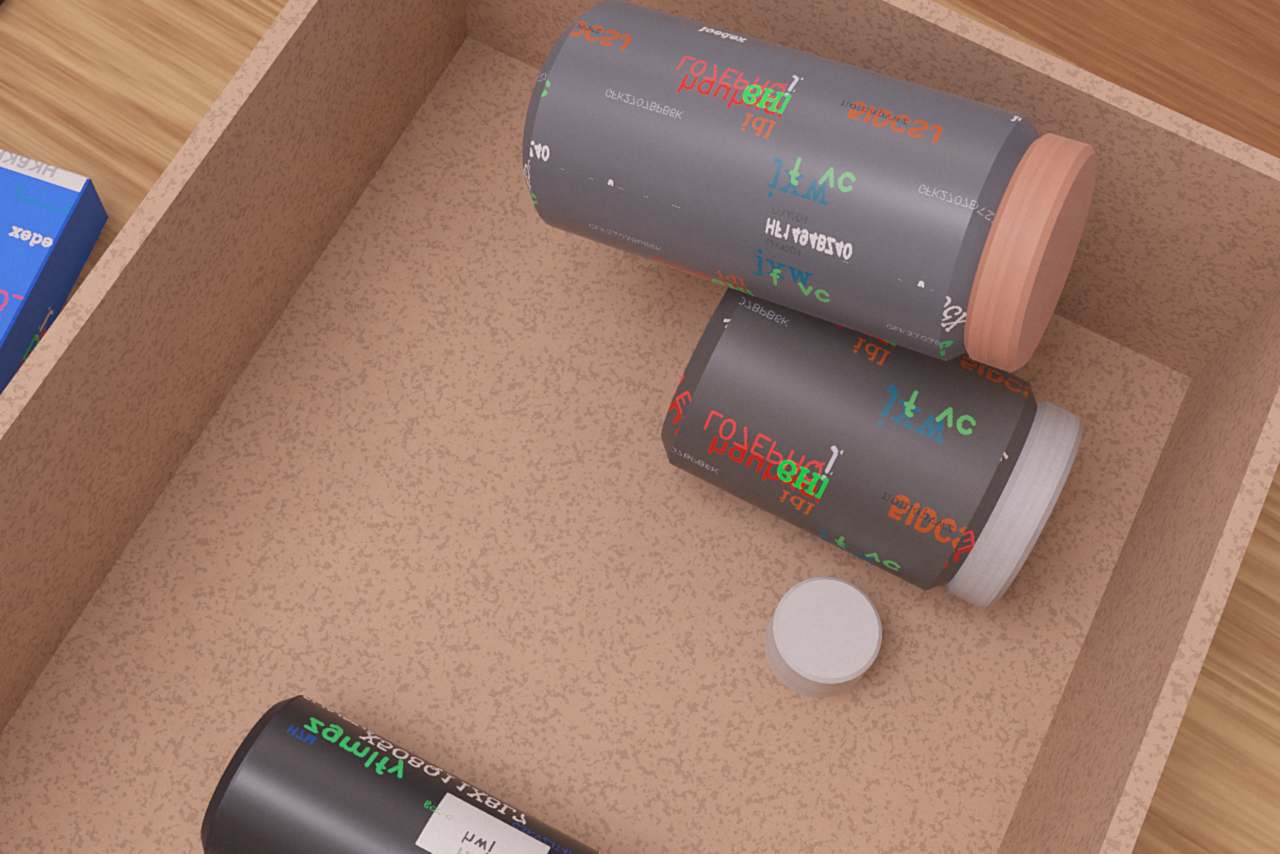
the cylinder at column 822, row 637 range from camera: 51 cm
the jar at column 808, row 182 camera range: 44 cm
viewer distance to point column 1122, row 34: 172 cm
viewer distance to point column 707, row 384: 49 cm
